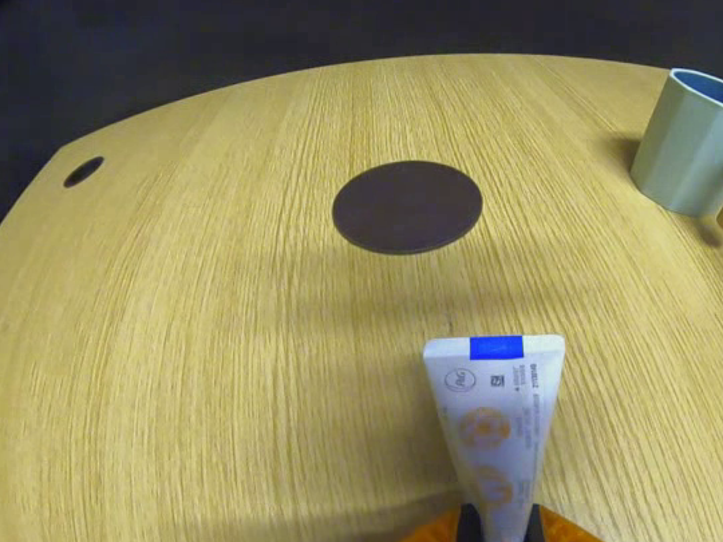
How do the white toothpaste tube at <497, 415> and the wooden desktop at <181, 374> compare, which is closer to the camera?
the white toothpaste tube
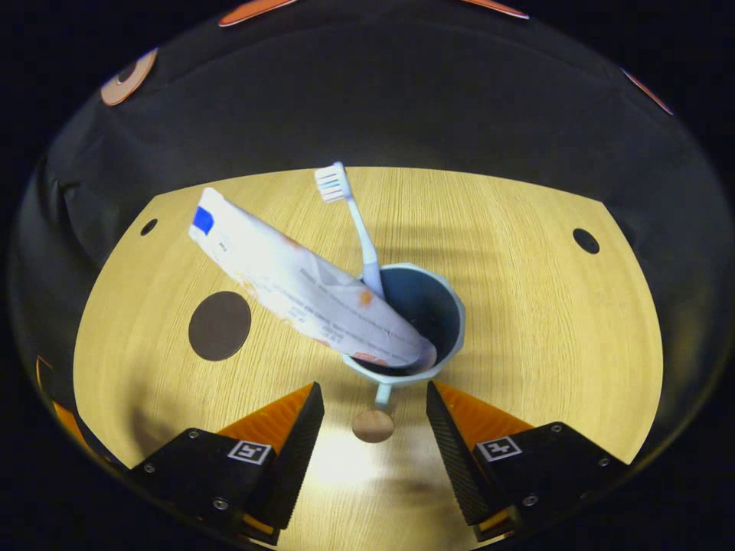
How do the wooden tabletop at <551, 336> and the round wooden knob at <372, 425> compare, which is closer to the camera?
the round wooden knob
